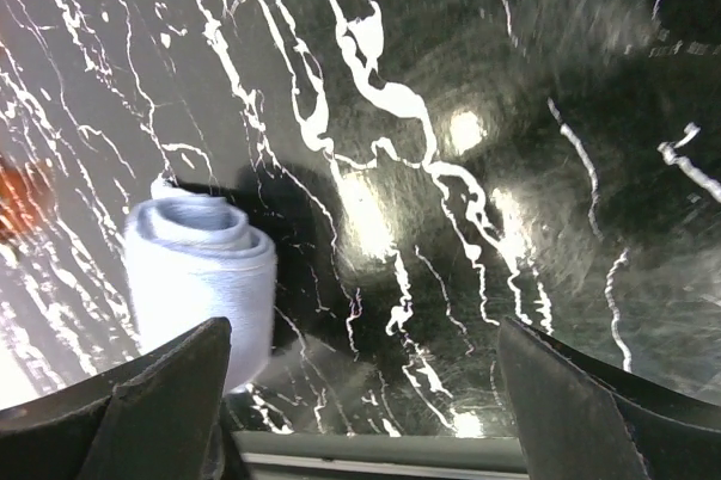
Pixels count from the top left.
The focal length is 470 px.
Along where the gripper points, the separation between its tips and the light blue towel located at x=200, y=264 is 6.2 cm.
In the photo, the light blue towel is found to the left of the gripper.
